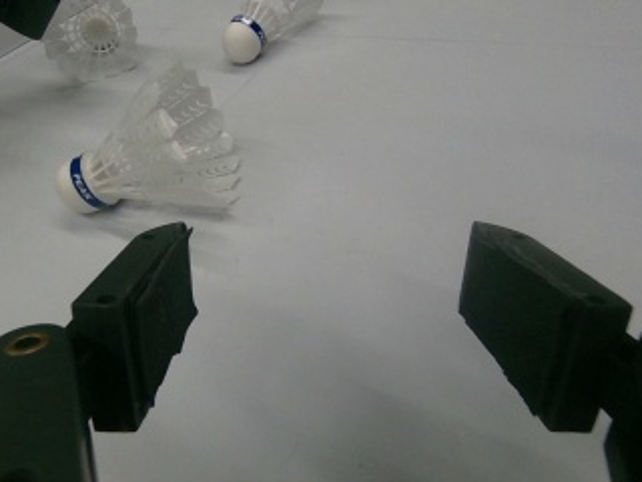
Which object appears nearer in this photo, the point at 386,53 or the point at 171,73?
the point at 171,73

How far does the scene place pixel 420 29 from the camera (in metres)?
0.29

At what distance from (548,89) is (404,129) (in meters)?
0.08

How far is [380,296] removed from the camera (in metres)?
0.15

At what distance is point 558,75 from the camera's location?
23.8 centimetres

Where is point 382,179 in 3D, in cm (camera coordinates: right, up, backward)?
(2.6, 2.7, -19.3)

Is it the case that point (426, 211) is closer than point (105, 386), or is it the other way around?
point (105, 386)

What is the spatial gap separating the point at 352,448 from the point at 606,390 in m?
0.07

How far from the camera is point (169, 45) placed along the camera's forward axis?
1.069 ft

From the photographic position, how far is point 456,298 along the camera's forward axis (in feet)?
0.49

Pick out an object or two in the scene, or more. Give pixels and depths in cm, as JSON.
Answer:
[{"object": "shuttlecock", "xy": [153, 151], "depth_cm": 16.0}]

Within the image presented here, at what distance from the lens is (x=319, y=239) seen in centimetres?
17.2

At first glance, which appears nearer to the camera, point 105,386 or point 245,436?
point 105,386

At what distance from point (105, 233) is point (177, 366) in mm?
82

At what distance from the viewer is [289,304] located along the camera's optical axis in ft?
0.50

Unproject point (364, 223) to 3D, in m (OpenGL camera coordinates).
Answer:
(0.017, 0.007, -0.177)

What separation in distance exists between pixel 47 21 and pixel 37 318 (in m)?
0.16

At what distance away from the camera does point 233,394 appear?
0.13 metres
